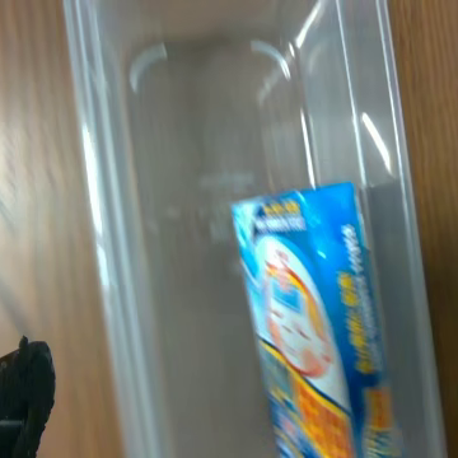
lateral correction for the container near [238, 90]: Left 1.2 cm
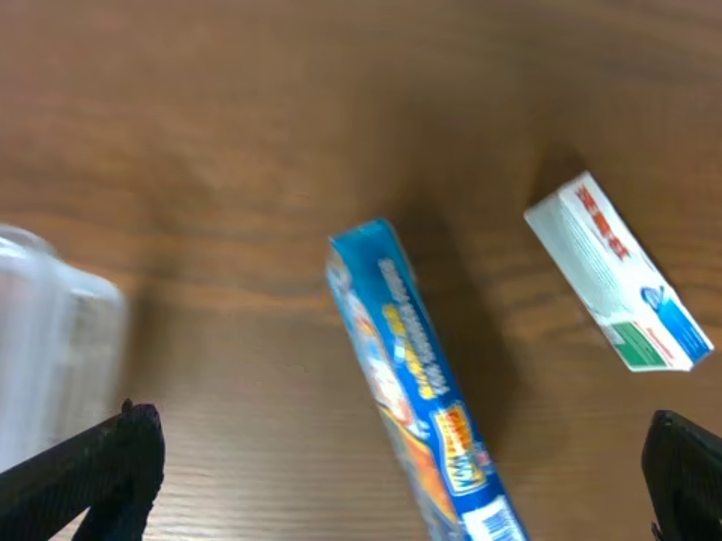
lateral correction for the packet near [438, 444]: Right 1.4 cm
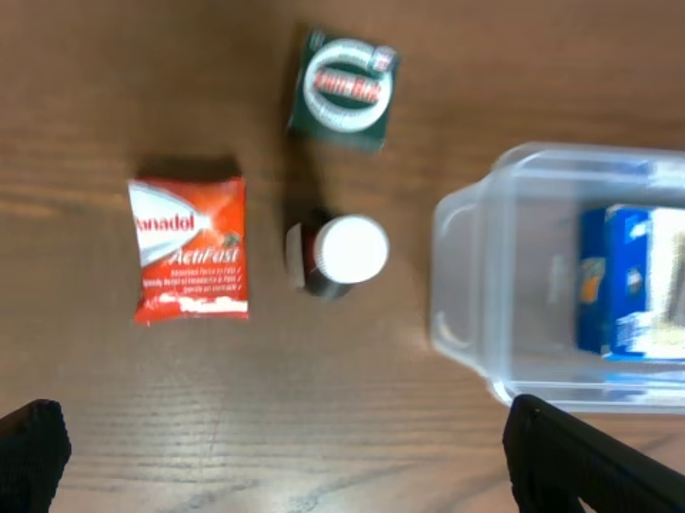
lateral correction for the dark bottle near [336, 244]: Right 2.7 cm
